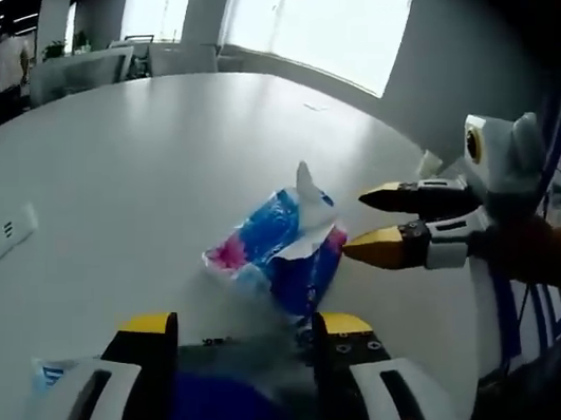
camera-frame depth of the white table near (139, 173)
254 mm

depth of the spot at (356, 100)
1633 mm

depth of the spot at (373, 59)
1448 mm

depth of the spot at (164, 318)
85 mm

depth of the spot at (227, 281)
186 mm

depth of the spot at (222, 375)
124 mm

